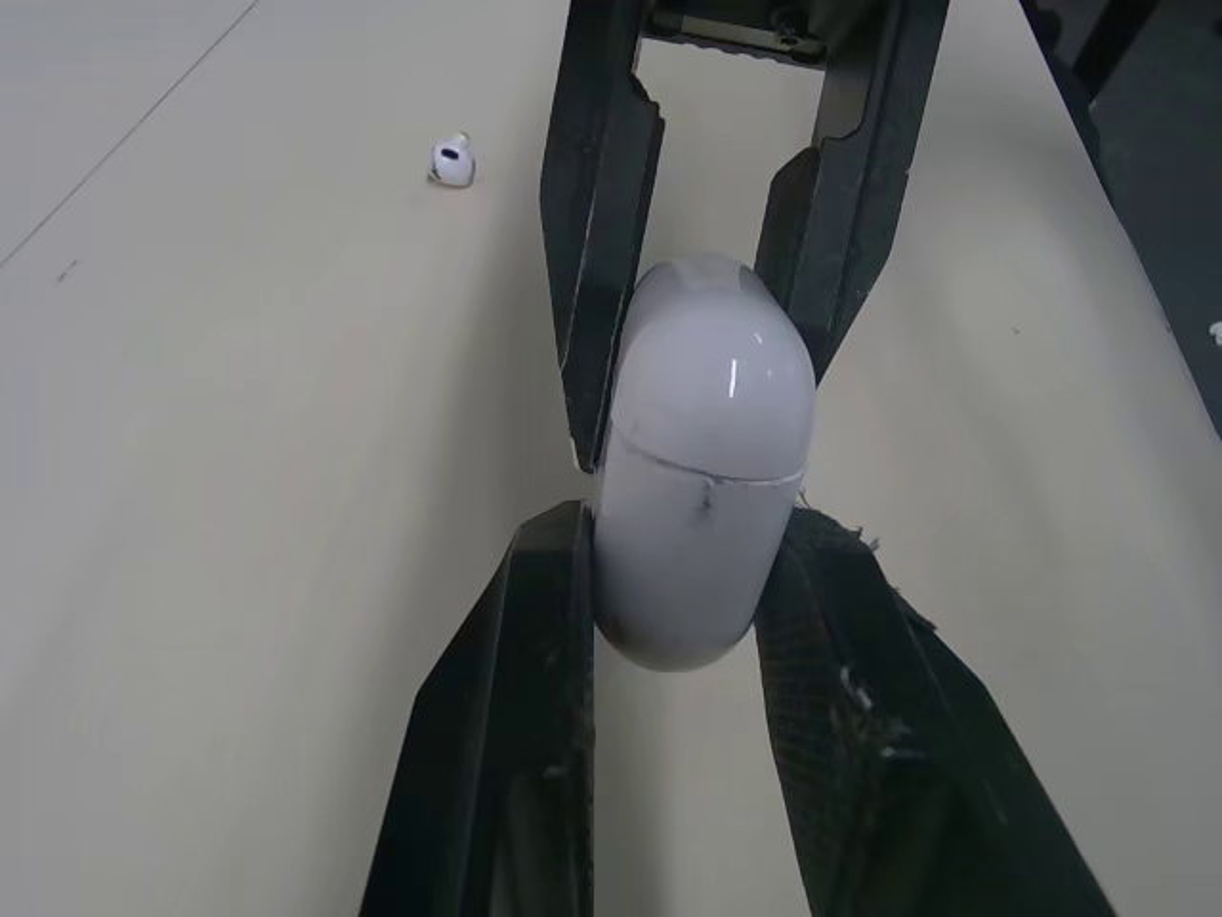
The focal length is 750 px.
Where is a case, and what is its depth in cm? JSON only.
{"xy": [695, 461], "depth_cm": 6.9}
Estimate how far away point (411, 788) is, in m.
0.060
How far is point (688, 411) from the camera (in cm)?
6.8
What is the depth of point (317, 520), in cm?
18.6
